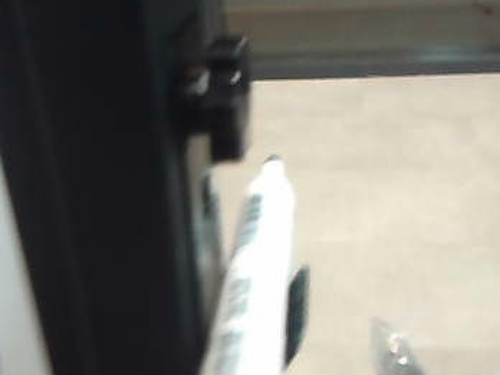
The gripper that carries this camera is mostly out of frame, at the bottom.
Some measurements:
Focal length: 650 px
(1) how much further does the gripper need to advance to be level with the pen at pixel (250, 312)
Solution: about 32 millimetres
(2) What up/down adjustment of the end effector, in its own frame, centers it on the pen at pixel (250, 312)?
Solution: down 27 millimetres
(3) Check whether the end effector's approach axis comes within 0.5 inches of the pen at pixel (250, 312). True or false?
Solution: false
